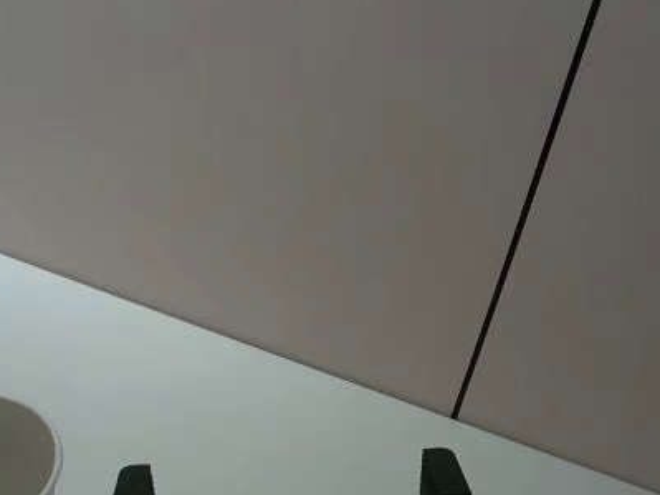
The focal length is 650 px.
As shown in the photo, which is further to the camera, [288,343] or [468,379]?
[288,343]

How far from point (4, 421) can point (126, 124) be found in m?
0.278

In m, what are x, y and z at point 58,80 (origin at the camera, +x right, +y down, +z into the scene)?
(-0.212, -0.131, 0.499)

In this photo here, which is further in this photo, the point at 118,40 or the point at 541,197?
the point at 118,40

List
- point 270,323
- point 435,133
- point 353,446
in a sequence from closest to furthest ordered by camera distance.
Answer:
point 435,133
point 353,446
point 270,323

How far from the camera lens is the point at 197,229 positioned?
1.675 feet

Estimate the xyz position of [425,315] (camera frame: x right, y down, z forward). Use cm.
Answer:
(6.8, 4.9, 47.1)

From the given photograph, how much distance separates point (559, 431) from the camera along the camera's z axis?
468mm

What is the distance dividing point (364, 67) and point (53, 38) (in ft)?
0.803

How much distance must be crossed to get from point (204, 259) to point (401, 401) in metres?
0.192

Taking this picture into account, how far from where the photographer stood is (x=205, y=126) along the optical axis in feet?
1.553

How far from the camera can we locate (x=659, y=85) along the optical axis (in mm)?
366

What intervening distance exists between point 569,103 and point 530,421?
8.84 inches

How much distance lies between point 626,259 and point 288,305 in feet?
0.777

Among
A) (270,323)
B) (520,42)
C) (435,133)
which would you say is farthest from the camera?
(270,323)

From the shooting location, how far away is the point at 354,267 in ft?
1.563

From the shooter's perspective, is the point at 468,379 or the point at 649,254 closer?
the point at 649,254

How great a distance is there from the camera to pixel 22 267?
57.8cm

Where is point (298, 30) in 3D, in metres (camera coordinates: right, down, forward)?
(-0.021, -0.138, 0.424)

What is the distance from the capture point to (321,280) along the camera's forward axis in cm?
49.1

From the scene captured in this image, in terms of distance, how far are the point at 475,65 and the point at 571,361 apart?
0.668ft

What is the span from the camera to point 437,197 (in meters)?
0.435

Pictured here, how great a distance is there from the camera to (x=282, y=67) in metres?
0.436
